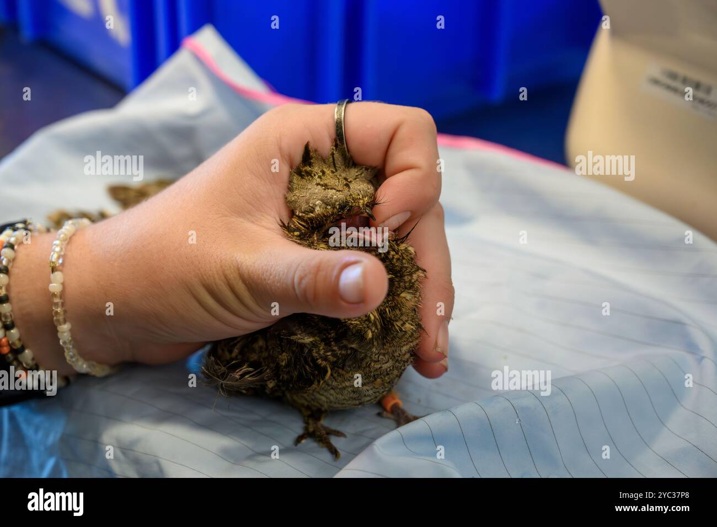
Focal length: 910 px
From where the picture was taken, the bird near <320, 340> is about thirty-one centimetres away.
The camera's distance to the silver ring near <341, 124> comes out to thirty-four centimetres.
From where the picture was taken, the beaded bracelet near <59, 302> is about thirty-four centimetres away.
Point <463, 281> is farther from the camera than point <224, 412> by six centimetres.
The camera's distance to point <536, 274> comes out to forty-one centimetres.
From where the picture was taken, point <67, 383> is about thirty-seven centimetres away.
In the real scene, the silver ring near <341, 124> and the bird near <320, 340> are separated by eight centimetres, point to point.
